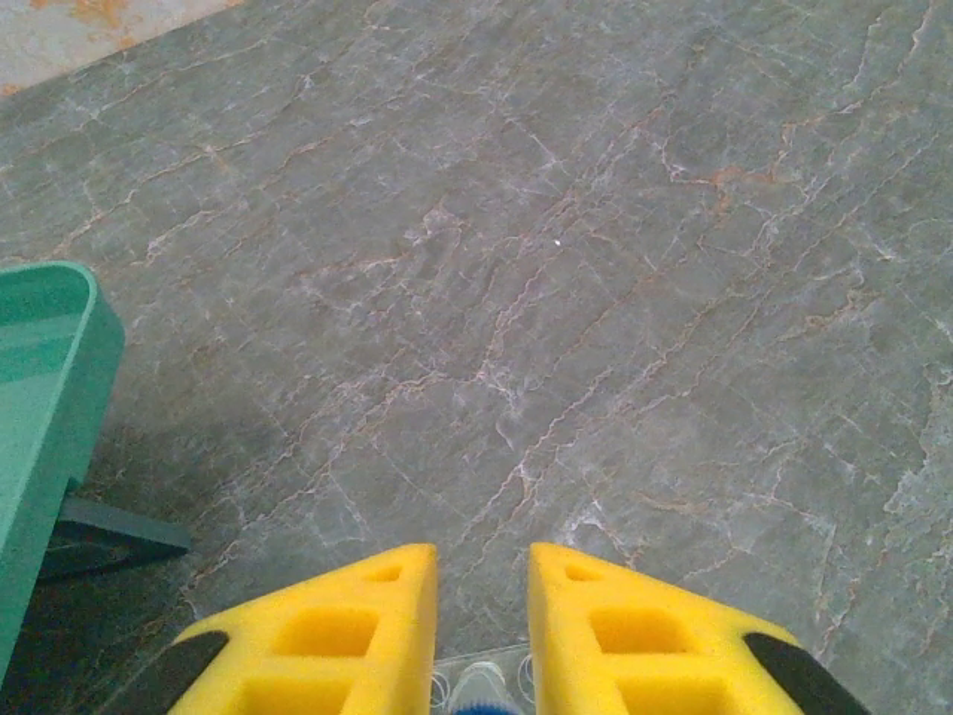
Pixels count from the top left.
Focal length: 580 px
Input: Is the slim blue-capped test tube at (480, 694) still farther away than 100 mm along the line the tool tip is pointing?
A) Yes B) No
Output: B
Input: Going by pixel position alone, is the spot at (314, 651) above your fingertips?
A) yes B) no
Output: B
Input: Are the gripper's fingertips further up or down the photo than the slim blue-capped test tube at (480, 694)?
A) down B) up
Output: B
